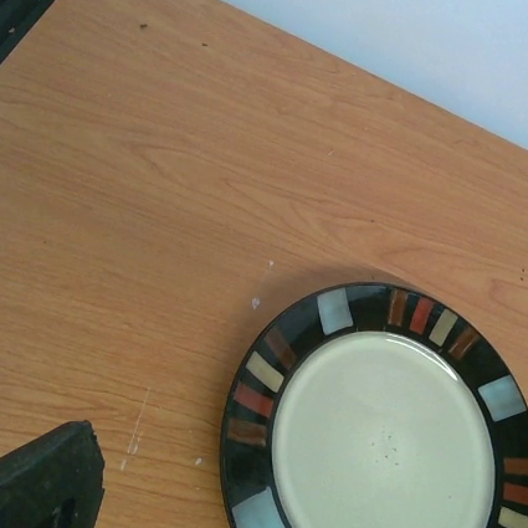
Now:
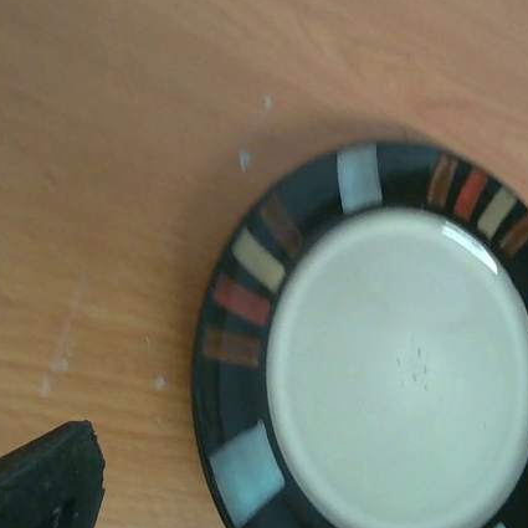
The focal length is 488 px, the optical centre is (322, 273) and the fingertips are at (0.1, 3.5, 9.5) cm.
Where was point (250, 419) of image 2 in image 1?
[260, 484]
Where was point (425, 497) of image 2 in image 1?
out of view
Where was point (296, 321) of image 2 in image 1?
[293, 415]
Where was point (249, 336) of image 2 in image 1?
[259, 424]
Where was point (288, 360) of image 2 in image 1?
[288, 444]
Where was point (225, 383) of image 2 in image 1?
[242, 457]
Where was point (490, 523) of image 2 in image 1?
out of view
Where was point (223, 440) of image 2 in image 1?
[241, 498]
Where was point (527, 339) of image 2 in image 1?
[480, 425]
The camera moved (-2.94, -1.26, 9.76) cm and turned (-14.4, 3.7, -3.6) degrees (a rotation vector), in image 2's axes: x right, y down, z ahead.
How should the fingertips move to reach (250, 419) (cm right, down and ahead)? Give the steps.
Match in image 1: (260, 484)
Lens distortion: small
Without the rotation = (260, 484) rotated by (14.4, -3.7, 3.6) degrees = (224, 347)
Shift in y = 347 - 419 = -72 px
Pixels from centre = 347 - 273 = 74 px
Depth = (focal length · move down - pixels from centre · move ahead) / shift = (488 · (-1.26) - 74 · 9.76) / (-72) = (-614.88 - 722.24) / (-72) = -1337.12 / (-72) = 18.6 cm
Right of the camera = (x - centre x) · depth / focal length = (250 - 322) · 18.6 / 488 = -2.7 cm
Down from the camera = (y - centre y) · depth / focal length = (419 - 273) · 18.6 / 488 = 5.6 cm
From the fingertips = (right, down, depth) - fingertips = (-2.7, 5.6, 18.6) - (0.1, 3.5, 9.5) = (-2.8, 2.1, 9.1) cm
If I closed now, would that point be between the fingertips? no
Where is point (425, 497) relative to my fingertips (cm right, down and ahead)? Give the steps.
Match in image 1: out of view, so can't triangulate
Estimated depth ≈ 22.7 cm
Right of the camera = (x - centre x) · depth / focal length = (425 - 322) · 22.7 / 488 = 4.8 cm
Down from the camera = (y - centre y) · depth / focal length = (497 - 273) · 22.7 / 488 = 10.4 cm
From the fingertips = (right, down, depth) - fingertips = (4.8, 10.4, 22.7) - (0.1, 3.5, 9.5) = (4.7, 6.9, 13.2) cm
If I closed now, would that point be between the fingertips? no
